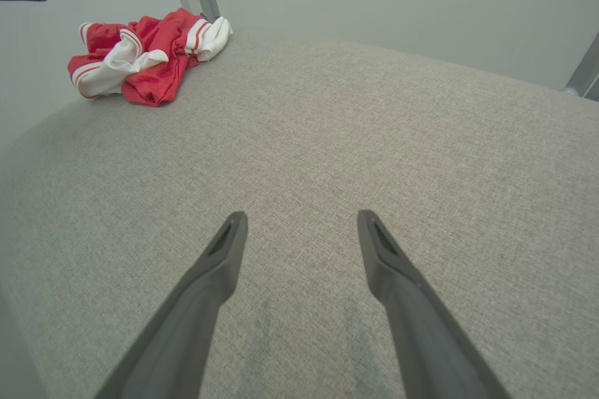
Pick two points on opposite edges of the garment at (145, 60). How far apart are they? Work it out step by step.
Real size ≈ 19.7 cm
Edge pixels: (69, 72), (221, 49)
Size in pixels = √((221 - 69)² + (72 - 49)²) = 154 px
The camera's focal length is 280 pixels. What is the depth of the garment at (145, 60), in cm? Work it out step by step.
Depth = focal length · real size / size in pixels = 280 · 19.7 / 154 = 35.8 cm
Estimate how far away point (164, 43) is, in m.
0.334
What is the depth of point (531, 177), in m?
0.191
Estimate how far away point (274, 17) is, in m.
0.793
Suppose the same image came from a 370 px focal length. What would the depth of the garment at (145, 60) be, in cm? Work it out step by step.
Depth = focal length · real size / size in pixels = 370 · 19.7 / 154 = 47.3 cm
